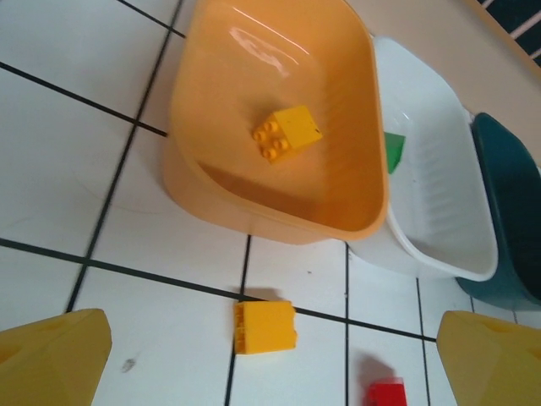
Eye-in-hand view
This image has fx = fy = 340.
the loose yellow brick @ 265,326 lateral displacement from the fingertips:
left: 0.4 centimetres
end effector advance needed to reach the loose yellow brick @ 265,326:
8.9 centimetres
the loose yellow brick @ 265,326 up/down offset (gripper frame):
down: 9.4 centimetres
